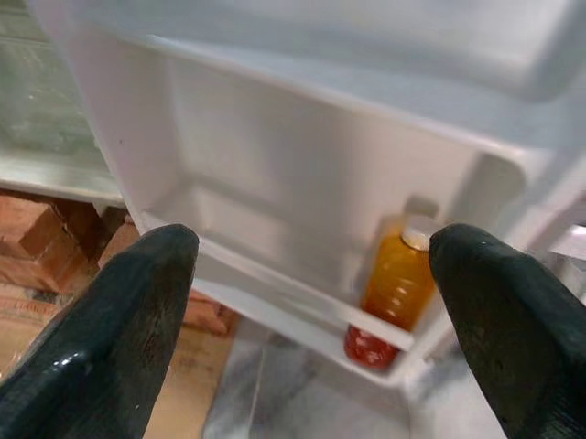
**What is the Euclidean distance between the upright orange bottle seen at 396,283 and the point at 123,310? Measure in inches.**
12.4

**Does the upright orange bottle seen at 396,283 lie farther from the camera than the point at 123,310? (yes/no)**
yes

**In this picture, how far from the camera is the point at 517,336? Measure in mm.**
66

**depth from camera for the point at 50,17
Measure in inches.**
10.6

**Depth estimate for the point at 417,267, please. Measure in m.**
0.324

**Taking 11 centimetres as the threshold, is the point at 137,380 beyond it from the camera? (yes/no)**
no

